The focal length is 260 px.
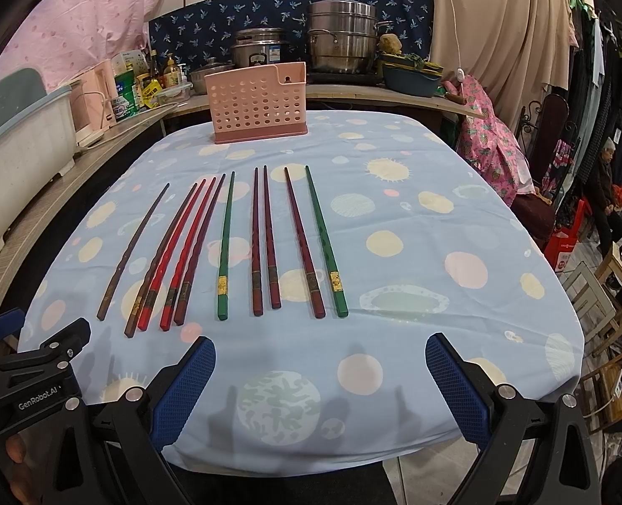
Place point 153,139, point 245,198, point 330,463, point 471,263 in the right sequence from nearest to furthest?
point 330,463, point 471,263, point 245,198, point 153,139

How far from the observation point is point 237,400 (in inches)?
5.52

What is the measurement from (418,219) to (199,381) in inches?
10.00

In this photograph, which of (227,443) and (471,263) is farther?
(471,263)

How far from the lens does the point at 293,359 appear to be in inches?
6.39

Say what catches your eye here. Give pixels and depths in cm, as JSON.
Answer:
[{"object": "basin", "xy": [410, 80], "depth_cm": 71.1}]

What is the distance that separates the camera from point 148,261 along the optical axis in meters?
0.236

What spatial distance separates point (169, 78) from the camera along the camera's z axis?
85.0 cm

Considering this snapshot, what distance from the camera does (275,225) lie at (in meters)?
0.263

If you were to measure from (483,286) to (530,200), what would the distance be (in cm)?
103.5

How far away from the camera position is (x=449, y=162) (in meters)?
0.377

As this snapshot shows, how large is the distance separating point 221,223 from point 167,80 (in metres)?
1.104

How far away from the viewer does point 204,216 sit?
286mm

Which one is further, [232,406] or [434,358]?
[232,406]

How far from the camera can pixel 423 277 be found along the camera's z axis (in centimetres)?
20.7

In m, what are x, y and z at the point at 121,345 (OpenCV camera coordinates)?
(-0.162, 0.075, 0.166)

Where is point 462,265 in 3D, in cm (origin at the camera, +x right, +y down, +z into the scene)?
(14.2, 1.0, 21.5)

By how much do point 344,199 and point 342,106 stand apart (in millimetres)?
610
